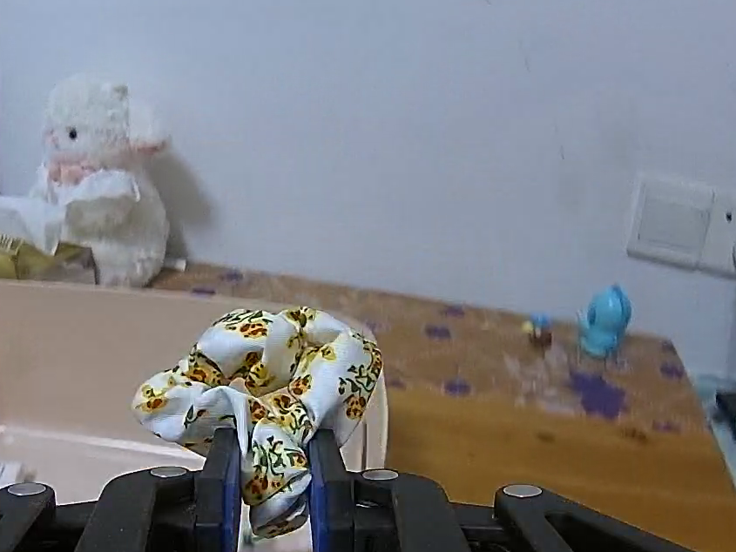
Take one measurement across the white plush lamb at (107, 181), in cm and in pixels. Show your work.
Physical span ≈ 12.5 cm
Edges: (37, 181), (151, 181)
Span in the image = 151 - 37 = 114 px
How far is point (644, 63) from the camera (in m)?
0.551
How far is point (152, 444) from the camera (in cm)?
43.7
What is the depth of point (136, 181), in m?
0.667
